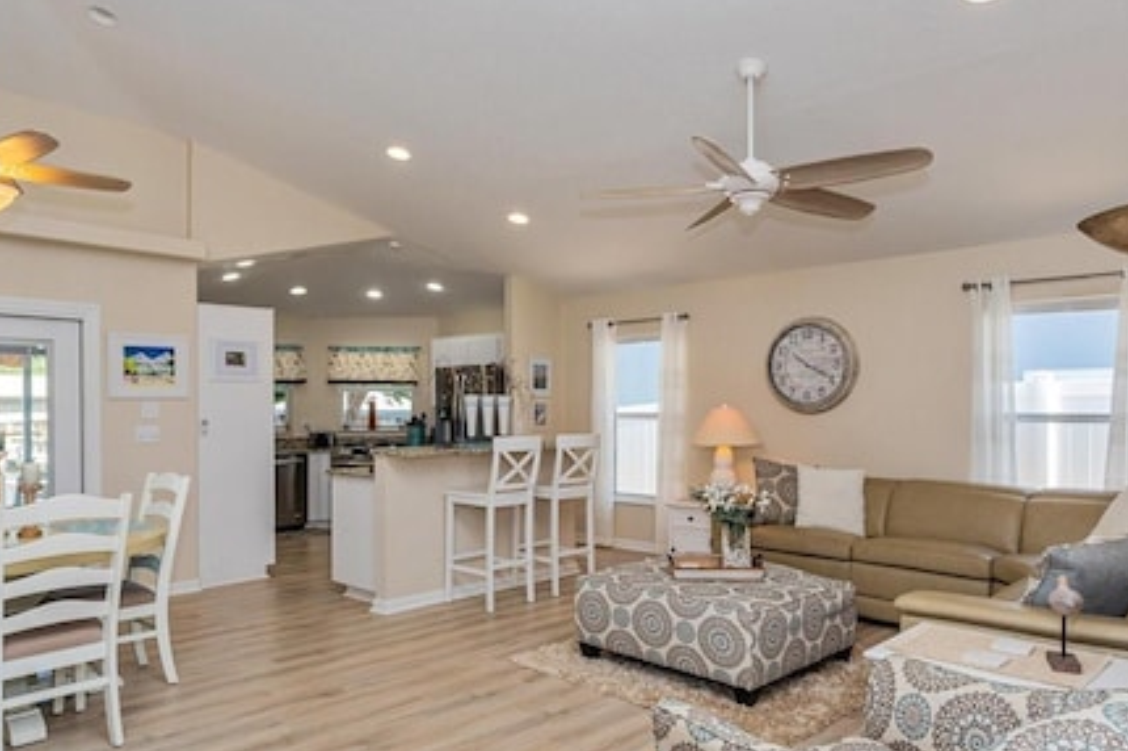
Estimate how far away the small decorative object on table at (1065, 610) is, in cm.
223.6
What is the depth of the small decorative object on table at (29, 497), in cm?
352.9
